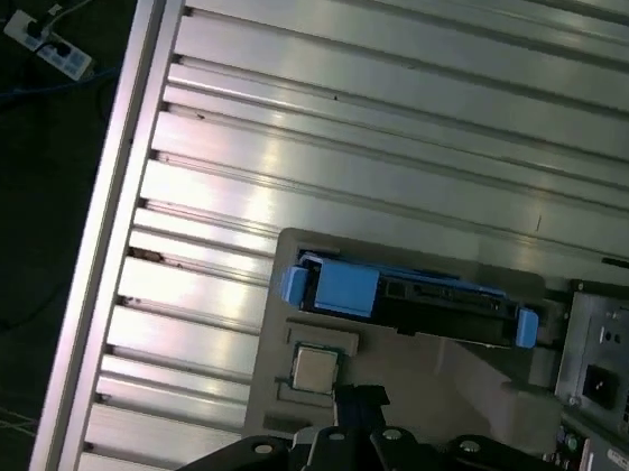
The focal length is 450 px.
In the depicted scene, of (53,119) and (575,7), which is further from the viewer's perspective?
(53,119)

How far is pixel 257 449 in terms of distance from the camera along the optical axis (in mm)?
107

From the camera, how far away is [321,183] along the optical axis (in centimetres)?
36.1

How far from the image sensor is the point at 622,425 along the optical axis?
290mm

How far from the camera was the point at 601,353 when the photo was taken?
12.79 inches

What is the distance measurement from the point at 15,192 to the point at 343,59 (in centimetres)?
115.0

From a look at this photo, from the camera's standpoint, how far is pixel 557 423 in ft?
0.696

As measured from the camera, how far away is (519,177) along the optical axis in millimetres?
360

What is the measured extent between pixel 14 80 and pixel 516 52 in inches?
49.90

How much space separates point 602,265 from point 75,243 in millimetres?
1198

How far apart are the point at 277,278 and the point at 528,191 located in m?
0.218

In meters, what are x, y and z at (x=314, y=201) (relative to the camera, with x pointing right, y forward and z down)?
(0.000, 0.360, -0.028)

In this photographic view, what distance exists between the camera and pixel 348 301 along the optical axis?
19.9 centimetres

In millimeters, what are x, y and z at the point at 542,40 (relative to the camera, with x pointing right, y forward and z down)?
(190, 361, -162)

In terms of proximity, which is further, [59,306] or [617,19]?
[59,306]

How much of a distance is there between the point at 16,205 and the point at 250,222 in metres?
1.100

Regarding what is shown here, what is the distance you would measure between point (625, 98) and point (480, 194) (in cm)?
14.8

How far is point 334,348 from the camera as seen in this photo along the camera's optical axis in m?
0.342

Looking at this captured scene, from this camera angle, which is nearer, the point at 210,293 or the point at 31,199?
the point at 210,293

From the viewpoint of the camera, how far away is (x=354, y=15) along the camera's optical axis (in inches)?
14.27

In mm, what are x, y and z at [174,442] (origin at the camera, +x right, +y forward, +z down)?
(-112, 359, 166)
